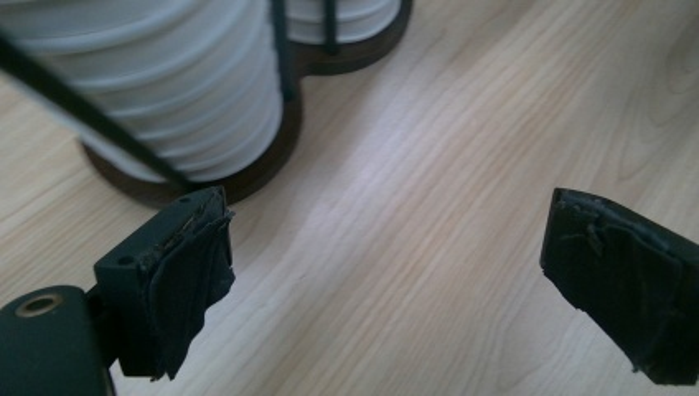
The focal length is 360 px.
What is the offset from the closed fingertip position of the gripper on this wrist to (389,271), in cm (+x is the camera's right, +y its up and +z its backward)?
(0.8, -2.7, -4.9)

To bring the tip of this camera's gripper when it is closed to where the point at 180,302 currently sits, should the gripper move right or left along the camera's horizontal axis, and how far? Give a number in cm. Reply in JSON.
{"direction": "left", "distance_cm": 4.6}

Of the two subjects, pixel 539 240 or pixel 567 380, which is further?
pixel 539 240

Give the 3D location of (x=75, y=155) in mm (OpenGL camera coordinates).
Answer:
(-131, 20, -170)

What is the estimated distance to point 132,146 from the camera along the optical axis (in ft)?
0.370

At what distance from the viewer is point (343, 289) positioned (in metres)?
0.156

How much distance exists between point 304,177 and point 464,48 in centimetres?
12.6

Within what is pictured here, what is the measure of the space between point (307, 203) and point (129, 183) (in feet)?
0.261

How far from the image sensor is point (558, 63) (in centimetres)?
21.4

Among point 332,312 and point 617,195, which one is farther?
point 617,195

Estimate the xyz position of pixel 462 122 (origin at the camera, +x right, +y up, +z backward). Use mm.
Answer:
(62, 40, -193)

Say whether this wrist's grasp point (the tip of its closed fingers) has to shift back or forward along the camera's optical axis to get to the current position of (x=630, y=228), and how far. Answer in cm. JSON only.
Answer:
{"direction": "back", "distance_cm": 4.8}

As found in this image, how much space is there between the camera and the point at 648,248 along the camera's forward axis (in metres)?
0.061

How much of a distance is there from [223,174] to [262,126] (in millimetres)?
27

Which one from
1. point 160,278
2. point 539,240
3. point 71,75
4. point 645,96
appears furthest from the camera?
point 645,96

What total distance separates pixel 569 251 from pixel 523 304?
0.099 m

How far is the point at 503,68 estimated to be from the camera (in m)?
0.209

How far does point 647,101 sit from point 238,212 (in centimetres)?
24.0

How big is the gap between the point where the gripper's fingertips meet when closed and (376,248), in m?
0.055

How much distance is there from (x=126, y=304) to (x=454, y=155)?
6.28 inches

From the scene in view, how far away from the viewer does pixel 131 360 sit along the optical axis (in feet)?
0.220

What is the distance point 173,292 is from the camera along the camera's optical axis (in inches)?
2.84

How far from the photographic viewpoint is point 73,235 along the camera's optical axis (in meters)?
0.157

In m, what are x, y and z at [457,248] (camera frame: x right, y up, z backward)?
(0.051, -0.024, -0.167)

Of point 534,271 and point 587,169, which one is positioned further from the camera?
point 587,169

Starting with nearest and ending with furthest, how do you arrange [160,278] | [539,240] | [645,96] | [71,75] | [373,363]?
[160,278], [71,75], [373,363], [539,240], [645,96]

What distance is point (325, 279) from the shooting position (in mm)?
157
